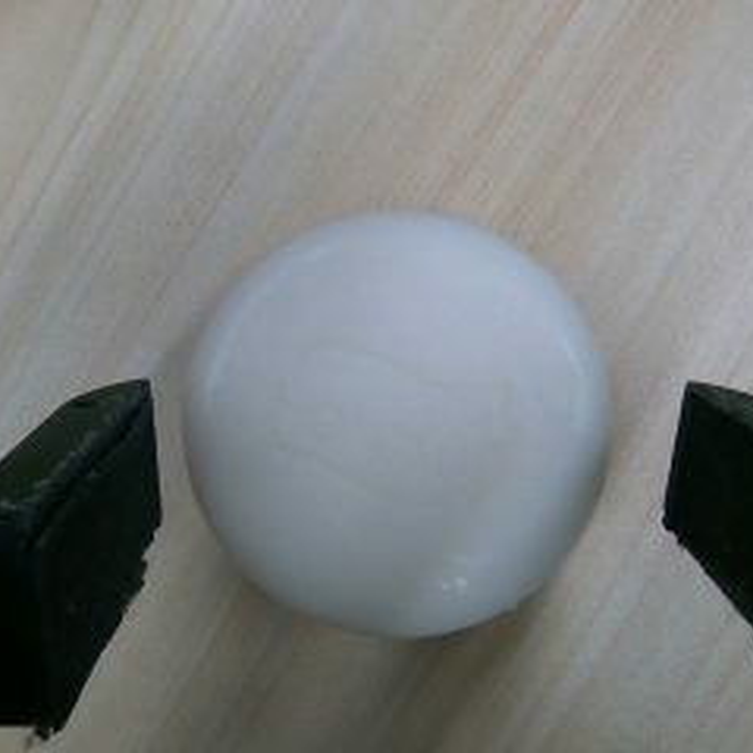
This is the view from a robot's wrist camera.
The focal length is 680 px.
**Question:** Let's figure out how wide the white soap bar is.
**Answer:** 61 mm wide.

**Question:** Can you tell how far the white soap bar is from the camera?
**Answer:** About 96 mm.

